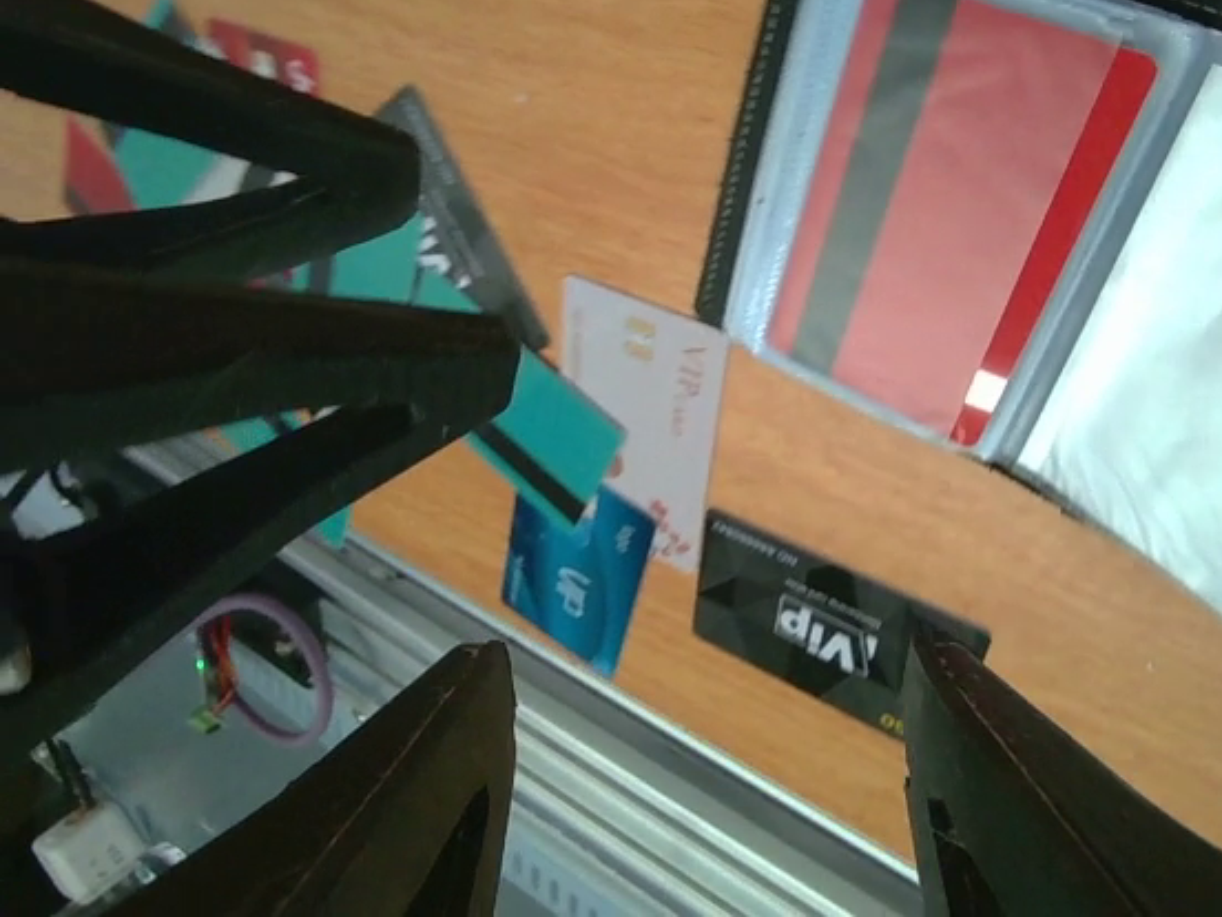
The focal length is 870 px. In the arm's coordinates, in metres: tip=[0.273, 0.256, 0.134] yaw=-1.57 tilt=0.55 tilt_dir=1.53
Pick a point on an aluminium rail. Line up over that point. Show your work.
Aluminium rail: at (665, 829)
Going straight down, the gripper lands at: (984, 354)
Gap right in the picture ≈ -0.097 m
Gap up in the picture ≈ -0.227 m
Picture right, in the arm's axes = (cos(yaw), sin(yaw)) = (cos(-1.57), sin(-1.57)) = (0.001, -1.000)
Picture up, in the arm's axes = (-sin(yaw), cos(yaw)) = (1.000, 0.001)
Move = gap right · picture right + gap up · picture up = -0.097 · (0.001, -1.000) + (-0.227) · (1.000, 0.001) = (-0.227, 0.097) m
New position = tip + move = (0.273, 0.256) + (-0.227, 0.097) = (0.046, 0.353) m
Length of the move = √((-0.227)² + 0.097²) = 0.247 m
Lined up before the move (within 0.02 m)? 0.247 ≥ 0.02, so no
